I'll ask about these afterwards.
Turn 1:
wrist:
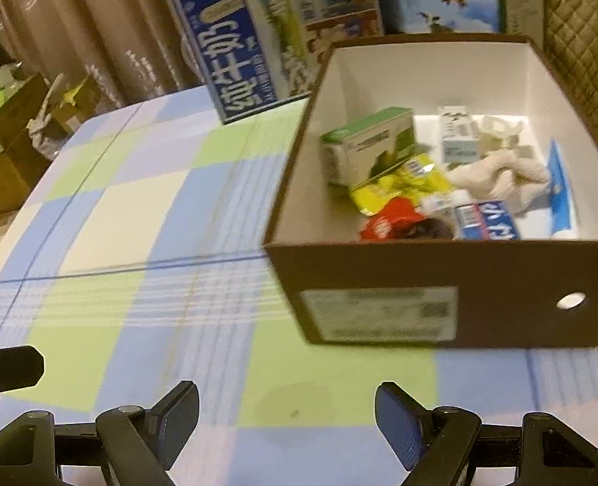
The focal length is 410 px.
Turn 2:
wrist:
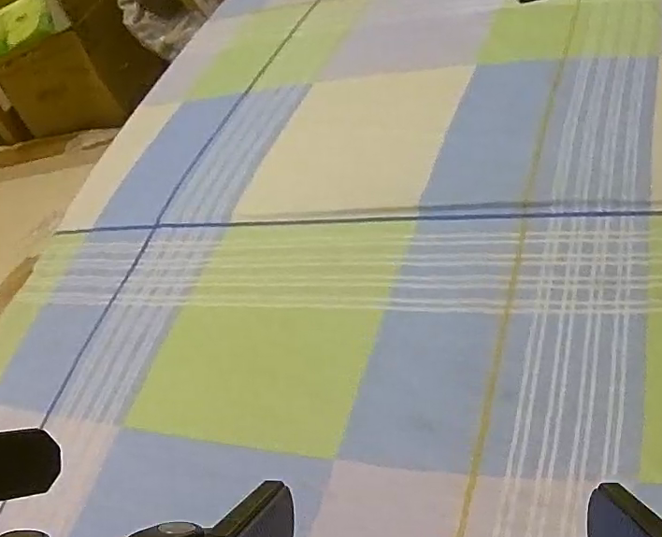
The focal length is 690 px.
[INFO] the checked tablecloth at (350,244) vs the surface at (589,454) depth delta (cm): 16
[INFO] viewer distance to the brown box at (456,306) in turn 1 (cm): 26
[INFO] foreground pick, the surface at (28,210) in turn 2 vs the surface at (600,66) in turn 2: surface at (600,66) in turn 2
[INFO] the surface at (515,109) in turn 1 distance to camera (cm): 48
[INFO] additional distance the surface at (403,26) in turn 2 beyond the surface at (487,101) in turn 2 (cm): 13
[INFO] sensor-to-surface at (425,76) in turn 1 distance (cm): 48
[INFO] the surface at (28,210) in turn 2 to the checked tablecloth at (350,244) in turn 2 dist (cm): 103
